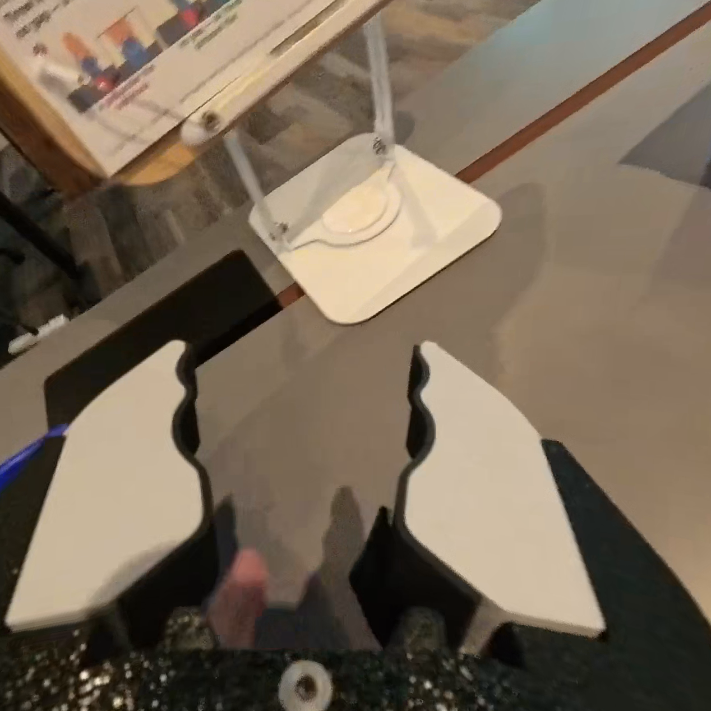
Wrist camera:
Query: Please tell me the depth of the surface at [540, 621] as seen from the camera.
A: 12.1 centimetres B: 6.2 centimetres
Result: B
Query: What distance is the surface at [532, 282] from the camera at?
A: 50.7 centimetres B: 35.1 centimetres
Result: B
Query: Is the surface at [314, 117] or the surface at [206, 439] the nearer one?
A: the surface at [314, 117] B: the surface at [206, 439]
Result: B
Query: What's the length of the vector from the surface at [314, 117] to the surface at [532, 282]?
A: 181.3 centimetres B: 256.6 centimetres
Result: A
Query: Depth of the surface at [692, 364] from the viewer?
A: 29.1 centimetres B: 16.8 centimetres
Result: A
Query: Depth reading at the surface at [665, 262]?
A: 63.1 centimetres B: 33.3 centimetres C: 119.7 centimetres
Result: B
Query: What's the distance between the surface at [206, 439] and the surface at [484, 5]?
A: 794.8 centimetres B: 120.8 centimetres C: 424.1 centimetres D: 226.3 centimetres
Result: D
